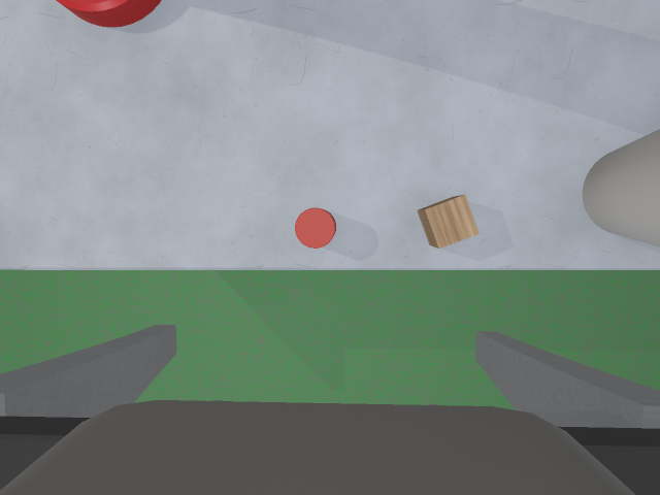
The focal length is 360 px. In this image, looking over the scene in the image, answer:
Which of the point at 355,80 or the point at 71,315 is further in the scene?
the point at 71,315

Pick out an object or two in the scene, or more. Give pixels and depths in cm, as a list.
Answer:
- cube (448, 222): 22.5 cm
- cylinder (315, 228): 23.0 cm

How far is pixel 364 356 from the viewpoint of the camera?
1.222 metres

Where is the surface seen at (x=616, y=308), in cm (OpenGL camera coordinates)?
(93.5, -20.0, -117.0)

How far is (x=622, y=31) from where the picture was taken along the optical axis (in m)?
0.235

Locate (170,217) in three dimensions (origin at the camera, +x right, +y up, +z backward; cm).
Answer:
(-11.6, 2.2, -26.0)

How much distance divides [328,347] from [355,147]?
105.7 centimetres

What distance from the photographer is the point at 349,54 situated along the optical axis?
0.244m

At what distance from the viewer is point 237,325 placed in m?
1.231

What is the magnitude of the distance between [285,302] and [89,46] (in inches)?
40.15

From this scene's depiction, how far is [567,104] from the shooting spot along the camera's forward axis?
9.48 inches

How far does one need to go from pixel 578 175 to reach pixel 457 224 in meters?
0.098

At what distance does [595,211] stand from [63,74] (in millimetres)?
376

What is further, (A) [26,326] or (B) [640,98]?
(A) [26,326]

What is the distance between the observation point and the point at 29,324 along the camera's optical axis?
1264 mm

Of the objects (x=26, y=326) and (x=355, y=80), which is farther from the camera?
(x=26, y=326)

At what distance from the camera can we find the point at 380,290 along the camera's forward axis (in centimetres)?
119.9

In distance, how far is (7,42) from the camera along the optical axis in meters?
0.254
